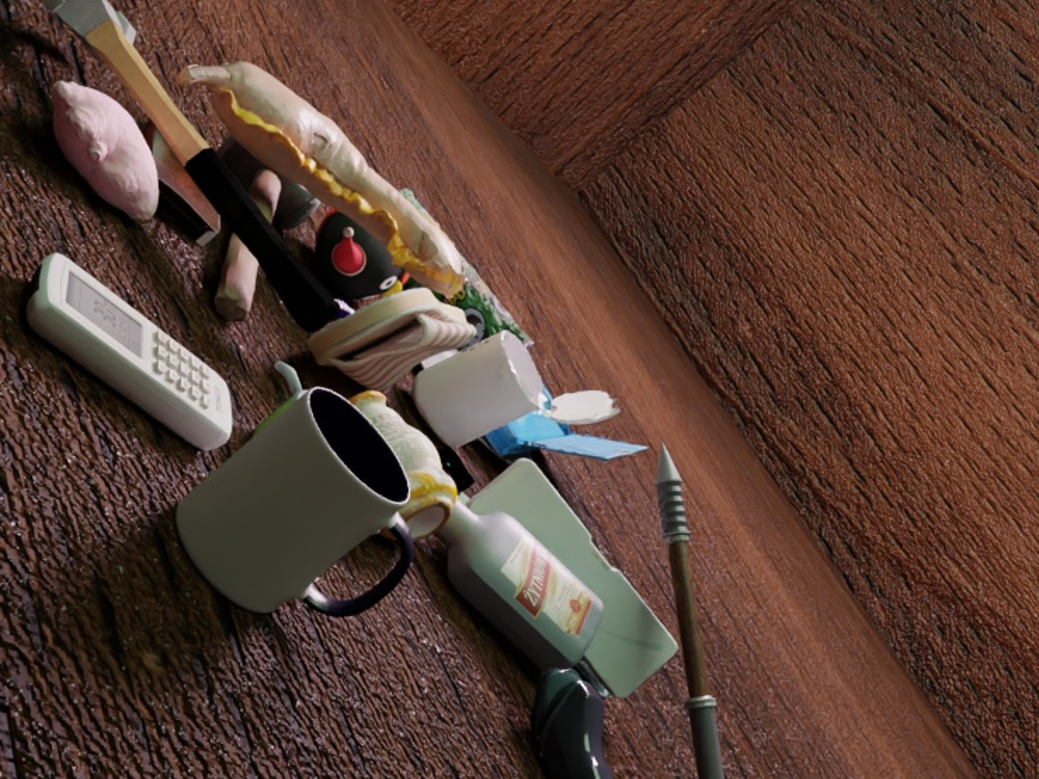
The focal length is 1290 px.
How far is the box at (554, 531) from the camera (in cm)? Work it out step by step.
Edges: (469, 498), (629, 695)
Physical span ≈ 20.3 cm
Span in the image = sqrt((629 - 469)^2 + (695 - 498)^2) = 254 px
Distance = focal length * physical span / span in the image = 1290 * 20.3 / 254 = 103.1 cm
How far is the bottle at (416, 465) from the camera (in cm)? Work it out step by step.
Edges: (373, 390), (435, 532)
Physical span ≈ 10.8 cm
Span in the image = sqrt((435 - 373)^2 + (532 - 390)^2) = 155 px
Distance = focal length * physical span / span in the image = 1290 * 10.8 / 155 = 89.9 cm
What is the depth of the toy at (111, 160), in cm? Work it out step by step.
Edges: (52, 85), (157, 206)
Physical span ≈ 10.9 cm
Span in the image = sqrt((157 - 52)^2 + (206 - 85)^2) = 160 px
Distance = focal length * physical span / span in the image = 1290 * 10.9 / 160 = 87.9 cm
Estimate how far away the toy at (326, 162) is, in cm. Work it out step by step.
Edges: (190, 65), (465, 278)
Physical span ≈ 28.6 cm
Span in the image = sqrt((465 - 190)^2 + (278 - 65)^2) = 348 px
Distance = focal length * physical span / span in the image = 1290 * 28.6 / 348 = 106.0 cm
